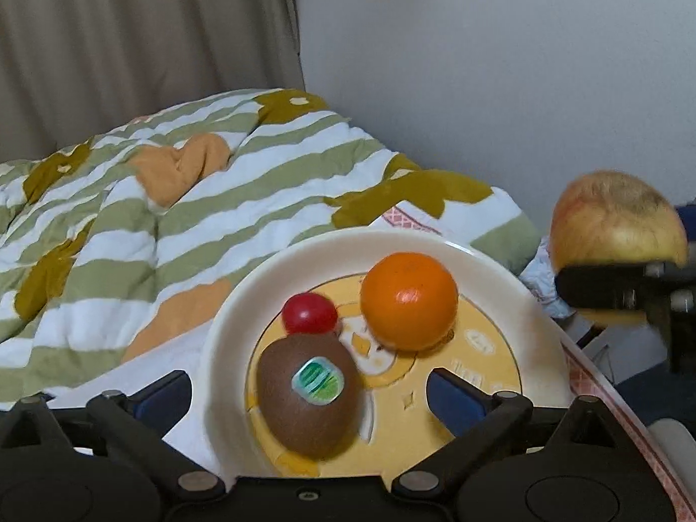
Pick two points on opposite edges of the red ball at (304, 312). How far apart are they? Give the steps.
Real size ≈ 3.2 cm
Edges: (281, 313), (336, 312)
Apparent size = √((336 - 281)² + (313 - 312)²) = 55 px
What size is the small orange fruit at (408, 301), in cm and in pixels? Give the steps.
Real size ≈ 5.6 cm
Edges: (408, 252), (408, 350)
Apparent size = 350 - 252 = 98 px
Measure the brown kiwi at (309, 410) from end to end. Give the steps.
Real size ≈ 6.1 cm
Edges: (307, 334), (311, 458)
Apparent size = √((311 - 307)² + (458 - 334)²) = 124 px
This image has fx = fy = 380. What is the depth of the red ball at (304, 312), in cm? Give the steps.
Depth = focal length × real size / apparent size = 380 × 3.2 / 55 = 22.1 cm
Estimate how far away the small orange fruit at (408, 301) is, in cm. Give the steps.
Depth = focal length × real size / apparent size = 380 × 5.6 / 98 = 21.7 cm
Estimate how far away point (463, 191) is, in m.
0.46
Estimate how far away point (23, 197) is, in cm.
72.7
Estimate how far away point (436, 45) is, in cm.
64.0
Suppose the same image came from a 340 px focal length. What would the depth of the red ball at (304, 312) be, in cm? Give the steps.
Depth = focal length × real size / apparent size = 340 × 3.2 / 55 = 19.8 cm
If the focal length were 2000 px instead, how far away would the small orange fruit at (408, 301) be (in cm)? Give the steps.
Depth = focal length × real size / apparent size = 2000 × 5.6 / 98 = 114.3 cm
